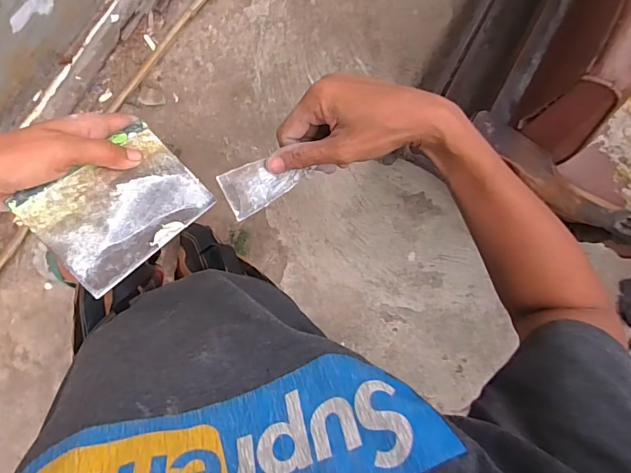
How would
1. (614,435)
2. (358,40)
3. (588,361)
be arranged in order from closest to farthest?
(614,435)
(588,361)
(358,40)

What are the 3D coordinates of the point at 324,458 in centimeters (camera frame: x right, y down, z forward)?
(0.4, 11.3, 22.9)

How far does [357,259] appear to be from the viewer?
1.482 metres

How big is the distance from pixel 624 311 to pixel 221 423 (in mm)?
1999

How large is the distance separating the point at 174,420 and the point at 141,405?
0.071ft

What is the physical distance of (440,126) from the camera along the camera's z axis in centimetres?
32.1

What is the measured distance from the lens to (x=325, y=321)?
4.860 feet

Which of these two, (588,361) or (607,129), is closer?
(588,361)

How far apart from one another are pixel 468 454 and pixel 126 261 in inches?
9.10

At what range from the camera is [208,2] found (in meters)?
1.283

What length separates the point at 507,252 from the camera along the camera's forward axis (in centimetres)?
37.5

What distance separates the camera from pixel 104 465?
21.1 cm

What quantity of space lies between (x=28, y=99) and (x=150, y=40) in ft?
1.254

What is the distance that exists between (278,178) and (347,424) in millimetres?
188

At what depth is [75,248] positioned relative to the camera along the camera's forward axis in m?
0.276

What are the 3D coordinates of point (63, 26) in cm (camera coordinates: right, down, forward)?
(-64.5, -53.9, 104.6)

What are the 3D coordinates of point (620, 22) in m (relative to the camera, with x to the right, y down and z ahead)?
(0.502, -0.357, 0.788)

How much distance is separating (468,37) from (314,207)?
65.7 cm

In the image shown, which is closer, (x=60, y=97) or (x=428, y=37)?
(x=60, y=97)

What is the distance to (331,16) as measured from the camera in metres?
1.423

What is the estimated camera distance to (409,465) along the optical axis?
22.4 centimetres

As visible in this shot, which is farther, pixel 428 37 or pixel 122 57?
pixel 428 37

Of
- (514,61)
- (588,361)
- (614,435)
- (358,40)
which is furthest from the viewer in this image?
(358,40)
